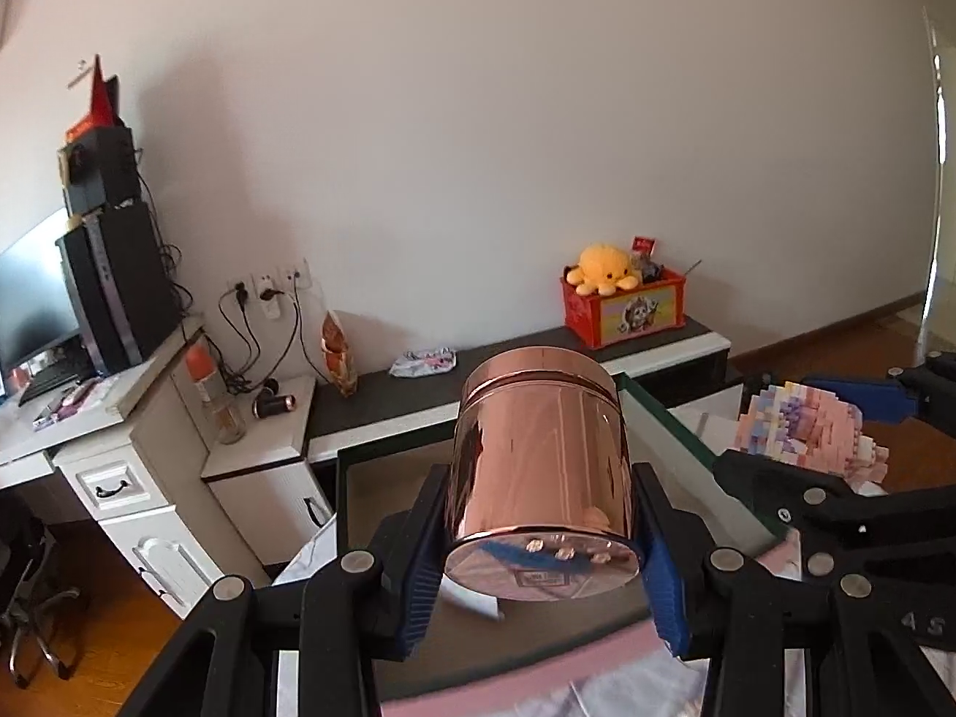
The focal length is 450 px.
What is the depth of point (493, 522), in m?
0.079
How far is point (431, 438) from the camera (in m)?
0.387
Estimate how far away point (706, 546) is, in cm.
7.7
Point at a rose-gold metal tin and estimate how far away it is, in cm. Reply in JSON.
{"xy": [541, 502], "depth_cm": 8.1}
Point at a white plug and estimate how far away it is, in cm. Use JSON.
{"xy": [264, 287], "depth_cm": 108.3}
